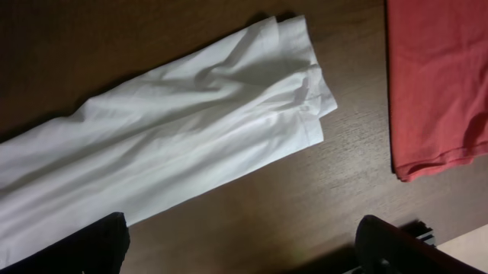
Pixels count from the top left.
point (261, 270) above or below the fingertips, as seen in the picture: Below.
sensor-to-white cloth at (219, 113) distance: 29.8 cm.
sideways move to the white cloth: Left 2.9 cm.
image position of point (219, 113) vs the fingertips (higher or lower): Higher.
